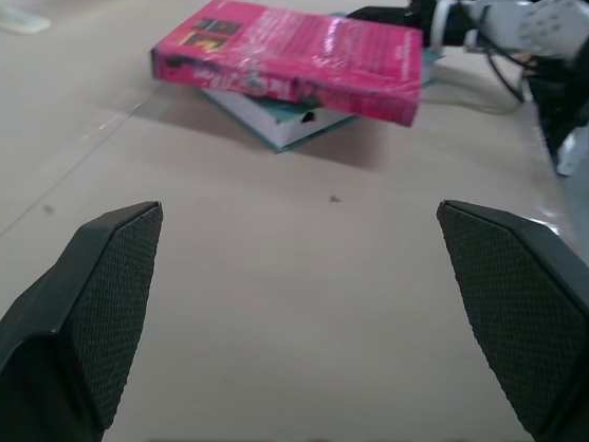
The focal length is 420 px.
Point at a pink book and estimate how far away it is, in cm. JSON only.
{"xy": [292, 50], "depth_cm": 37.8}
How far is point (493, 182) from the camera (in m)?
0.34
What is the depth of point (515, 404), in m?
0.07
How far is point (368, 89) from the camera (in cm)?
33.0
